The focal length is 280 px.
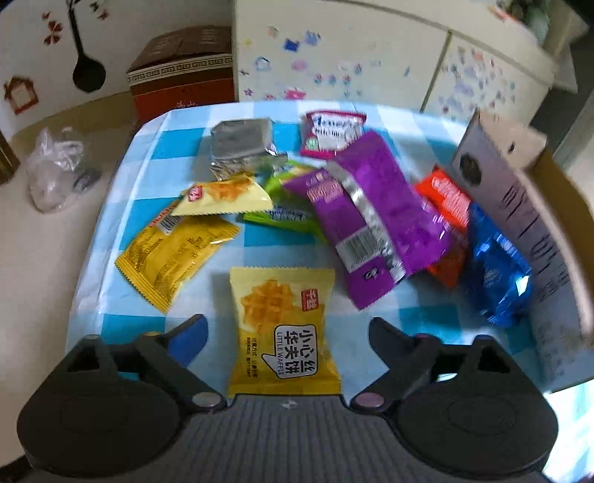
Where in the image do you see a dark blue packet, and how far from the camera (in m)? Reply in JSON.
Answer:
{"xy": [497, 268], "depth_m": 0.150}

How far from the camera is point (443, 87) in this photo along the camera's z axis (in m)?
0.295

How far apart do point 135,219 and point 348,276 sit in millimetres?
185

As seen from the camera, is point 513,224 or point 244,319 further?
point 513,224

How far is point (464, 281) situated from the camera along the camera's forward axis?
0.603 feet

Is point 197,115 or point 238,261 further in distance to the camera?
point 197,115

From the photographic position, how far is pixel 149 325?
0.173m

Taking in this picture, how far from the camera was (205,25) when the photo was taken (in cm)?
50.7

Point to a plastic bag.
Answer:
(56, 167)

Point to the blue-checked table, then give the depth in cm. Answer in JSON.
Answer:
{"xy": [123, 178], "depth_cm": 24.2}

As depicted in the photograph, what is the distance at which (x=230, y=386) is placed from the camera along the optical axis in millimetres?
147

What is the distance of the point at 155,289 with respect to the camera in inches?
7.13

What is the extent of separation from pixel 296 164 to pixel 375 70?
0.186 m

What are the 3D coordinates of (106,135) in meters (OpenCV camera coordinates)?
(-0.607, -0.399, 0.709)

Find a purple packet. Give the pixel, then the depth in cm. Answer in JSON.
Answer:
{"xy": [374, 219], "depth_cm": 17.8}

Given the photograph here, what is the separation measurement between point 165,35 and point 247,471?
784mm

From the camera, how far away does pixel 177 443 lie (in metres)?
0.044

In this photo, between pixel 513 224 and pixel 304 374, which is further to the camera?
pixel 513 224

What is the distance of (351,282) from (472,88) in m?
0.372

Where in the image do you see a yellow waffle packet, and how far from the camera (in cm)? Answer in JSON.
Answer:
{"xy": [282, 331], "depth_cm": 16.2}

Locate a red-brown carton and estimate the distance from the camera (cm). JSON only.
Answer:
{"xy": [182, 71], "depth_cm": 39.7}

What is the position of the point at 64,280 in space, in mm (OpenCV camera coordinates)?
(-499, 56, 463)

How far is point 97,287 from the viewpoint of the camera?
0.183 meters
